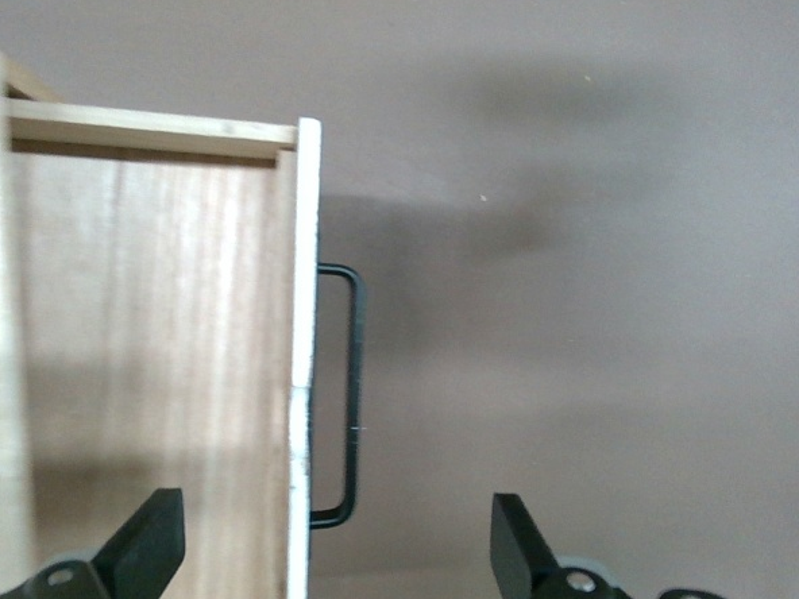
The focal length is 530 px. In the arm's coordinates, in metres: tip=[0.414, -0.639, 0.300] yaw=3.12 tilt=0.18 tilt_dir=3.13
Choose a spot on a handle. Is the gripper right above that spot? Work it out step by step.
Handle: pixel (323, 518)
Spot straight below the gripper: (312, 427)
Error right in the image ≈ 0.011 m
Error up in the image ≈ -0.090 m
Image right, in the arm's axes = (cos(yaw), sin(yaw)) = (cos(3.12), sin(3.12)) = (-1.000, 0.022)
Image up, in the arm's axes = (-sin(yaw), cos(yaw)) = (-0.022, -1.000)
Move = error right × image right + error up × image up = 0.011 × (-1.000, 0.022) + (-0.090) × (-0.022, -1.000) = (-0.009, 0.090) m
Goal = tip + move = (0.414, -0.639) + (-0.009, 0.090) = (0.405, -0.549) m
Length of the move = √((-0.009)² + 0.090²) = 0.090 m
Lined up (within 0.02 m)? 0.090 ≥ 0.02, so no
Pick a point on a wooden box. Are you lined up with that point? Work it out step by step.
Wooden box: pixel (126, 252)
Spot straight below the gripper: (312, 427)
Error right in the image ≈ -0.095 m
Error up in the image ≈ 0.093 m
Image right, in the arm's axes = (cos(yaw), sin(yaw)) = (cos(3.12), sin(3.12)) = (-1.000, 0.022)
Image up, in the arm's axes = (-sin(yaw), cos(yaw)) = (-0.022, -1.000)
Move = error right × image right + error up × image up = -0.095 × (-1.000, 0.022) + 0.093 × (-0.022, -1.000) = (0.093, -0.095) m
Goal = tip + move = (0.414, -0.639) + (0.093, -0.095) = (0.507, -0.734) m
Length of the move = √(0.093² + (-0.095)²) = 0.133 m
Lined up (within 0.02 m)? 0.133 ≥ 0.02, so no
